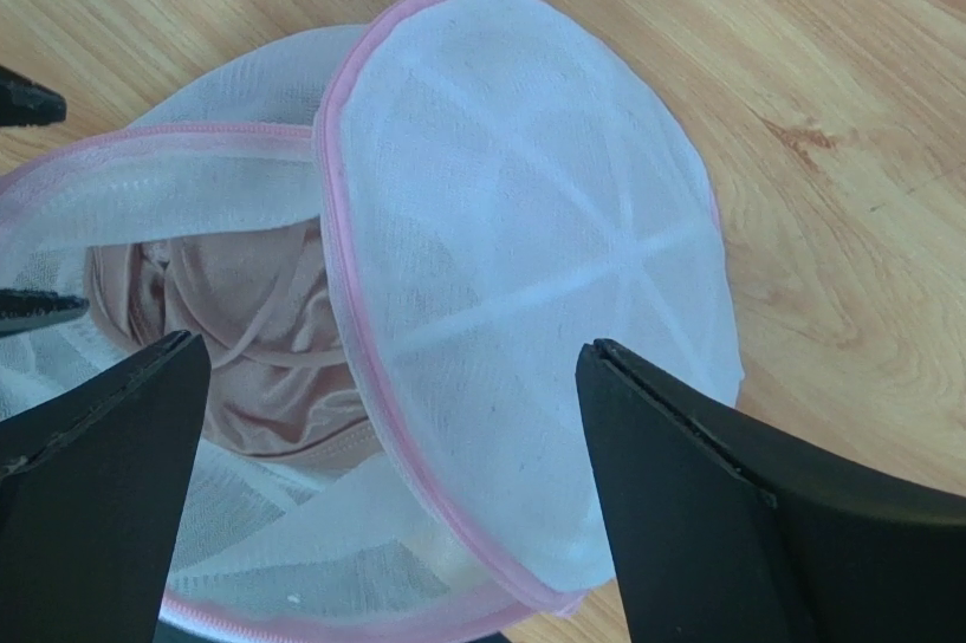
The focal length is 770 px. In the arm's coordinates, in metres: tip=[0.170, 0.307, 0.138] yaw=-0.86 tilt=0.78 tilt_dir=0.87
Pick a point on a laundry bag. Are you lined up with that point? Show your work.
Laundry bag: pixel (403, 207)
Going straight down, the gripper lands at: (395, 339)
Gap right in the image ≈ 0.001 m
Gap up in the image ≈ 0.027 m
Image right, in the arm's axes = (cos(yaw), sin(yaw)) = (cos(-0.86), sin(-0.86)) = (0.652, -0.758)
Image up, in the arm's axes = (-sin(yaw), cos(yaw)) = (0.758, 0.652)
Move = gap right × image right + gap up × image up = 0.001 × (0.652, -0.758) + 0.027 × (0.758, 0.652) = (0.021, 0.017) m
New position = tip + move = (0.170, 0.307) + (0.021, 0.017) = (0.191, 0.324) m
Distance to move = √(0.021² + 0.017²) = 0.027 m
Lined up (within 0.02 m)? 0.027 ≥ 0.02, so no
